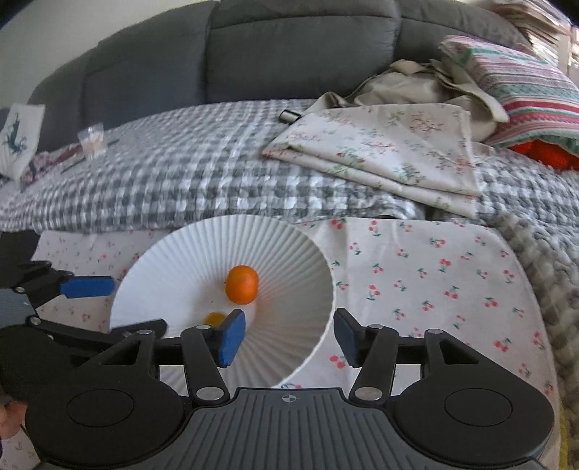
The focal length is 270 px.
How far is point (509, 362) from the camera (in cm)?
16.2
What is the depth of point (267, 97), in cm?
67.9
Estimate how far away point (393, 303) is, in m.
0.242
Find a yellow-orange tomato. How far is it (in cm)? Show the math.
Location: (242, 283)
Edge pixels: (242, 265), (242, 304)
Size in the image = 304 - 265 = 39 px
Physical size ≈ 3.7 cm
Depth = focal length * physical size / size in the image = 270 * 3.7 / 39 = 25.6 cm
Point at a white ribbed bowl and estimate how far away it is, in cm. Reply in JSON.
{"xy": [176, 283], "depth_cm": 26.7}
